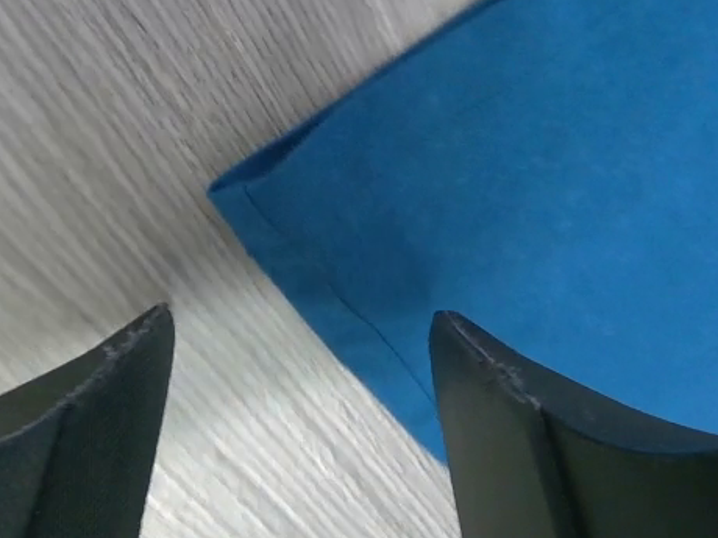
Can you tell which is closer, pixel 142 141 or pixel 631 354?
pixel 142 141

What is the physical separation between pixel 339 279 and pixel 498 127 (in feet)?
0.19

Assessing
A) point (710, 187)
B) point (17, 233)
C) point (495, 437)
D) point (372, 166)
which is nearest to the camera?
point (495, 437)

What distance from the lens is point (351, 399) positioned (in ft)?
0.59

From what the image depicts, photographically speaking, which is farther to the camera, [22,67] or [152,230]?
[152,230]

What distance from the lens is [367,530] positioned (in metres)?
0.20

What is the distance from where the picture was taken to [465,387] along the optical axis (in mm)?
121

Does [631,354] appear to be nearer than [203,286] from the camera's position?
No

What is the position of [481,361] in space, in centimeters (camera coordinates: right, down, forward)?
(2.2, 1.6, 11.2)

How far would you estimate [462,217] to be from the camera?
166 millimetres

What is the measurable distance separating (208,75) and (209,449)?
10.1 centimetres

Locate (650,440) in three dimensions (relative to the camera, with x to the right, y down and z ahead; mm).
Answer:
(35, 20, 75)

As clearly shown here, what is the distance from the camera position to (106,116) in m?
0.13

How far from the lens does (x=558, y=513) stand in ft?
0.26

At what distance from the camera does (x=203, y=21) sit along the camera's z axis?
0.13 metres

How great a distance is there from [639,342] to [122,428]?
166 mm

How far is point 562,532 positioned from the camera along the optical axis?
7.7cm

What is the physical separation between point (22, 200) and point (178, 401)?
0.213ft

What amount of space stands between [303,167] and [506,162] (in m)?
0.06

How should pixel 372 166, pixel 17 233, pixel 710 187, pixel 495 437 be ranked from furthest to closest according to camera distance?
pixel 710 187, pixel 372 166, pixel 17 233, pixel 495 437

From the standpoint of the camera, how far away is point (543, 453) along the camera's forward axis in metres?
0.08

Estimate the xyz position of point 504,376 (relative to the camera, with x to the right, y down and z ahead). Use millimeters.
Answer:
(24, 18, 104)

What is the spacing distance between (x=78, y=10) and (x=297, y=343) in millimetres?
95
